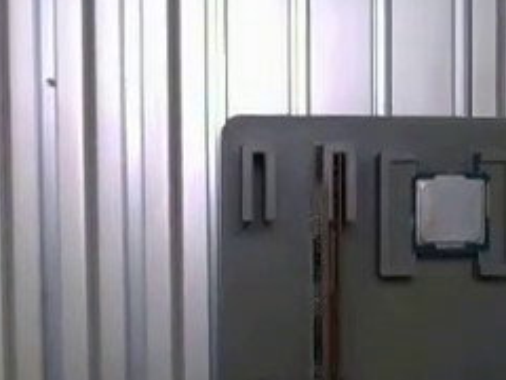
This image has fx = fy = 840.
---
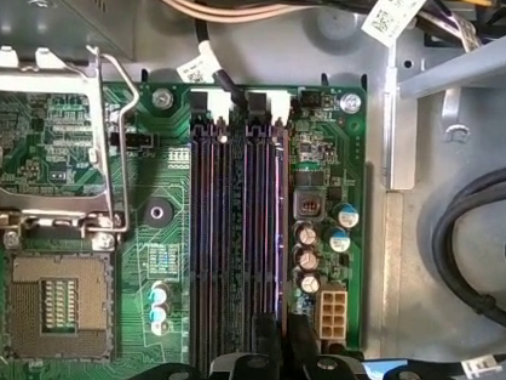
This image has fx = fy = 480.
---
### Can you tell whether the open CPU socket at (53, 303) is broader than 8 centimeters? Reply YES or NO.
NO

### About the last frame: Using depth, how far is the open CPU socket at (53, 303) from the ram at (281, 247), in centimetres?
It's about 9.1 centimeters.

